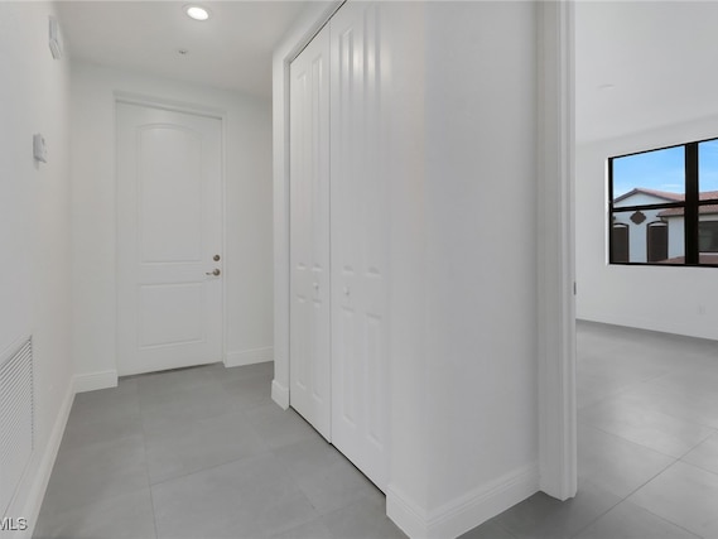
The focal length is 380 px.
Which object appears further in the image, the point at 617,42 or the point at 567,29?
the point at 617,42

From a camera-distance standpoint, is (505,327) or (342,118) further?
(342,118)

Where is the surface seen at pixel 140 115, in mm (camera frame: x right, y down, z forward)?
(-1938, -1365, 3291)

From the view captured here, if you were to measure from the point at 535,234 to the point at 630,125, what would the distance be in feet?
15.5

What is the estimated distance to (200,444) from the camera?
2121mm

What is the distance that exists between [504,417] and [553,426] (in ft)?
0.85

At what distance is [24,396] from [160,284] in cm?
201

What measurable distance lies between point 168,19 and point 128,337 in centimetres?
251

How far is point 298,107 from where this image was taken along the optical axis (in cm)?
248

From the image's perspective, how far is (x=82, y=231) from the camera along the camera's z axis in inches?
117

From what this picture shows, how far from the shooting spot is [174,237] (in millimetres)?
3444

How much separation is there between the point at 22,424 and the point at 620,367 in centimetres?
437

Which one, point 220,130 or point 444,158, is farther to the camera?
point 220,130

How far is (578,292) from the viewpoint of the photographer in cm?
624

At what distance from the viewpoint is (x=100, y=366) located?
118 inches

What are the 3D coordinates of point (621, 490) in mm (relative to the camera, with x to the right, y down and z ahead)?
(1186, 1001, 1776)

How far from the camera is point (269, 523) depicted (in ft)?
4.97

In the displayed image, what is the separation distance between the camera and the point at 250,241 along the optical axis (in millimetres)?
3746

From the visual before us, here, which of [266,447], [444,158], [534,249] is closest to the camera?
[444,158]

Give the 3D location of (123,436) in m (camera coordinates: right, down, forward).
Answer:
(-1.41, 0.99, 2.21)

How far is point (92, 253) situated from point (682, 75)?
5562mm

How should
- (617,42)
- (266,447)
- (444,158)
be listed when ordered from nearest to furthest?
(444,158), (266,447), (617,42)

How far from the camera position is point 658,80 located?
12.7ft
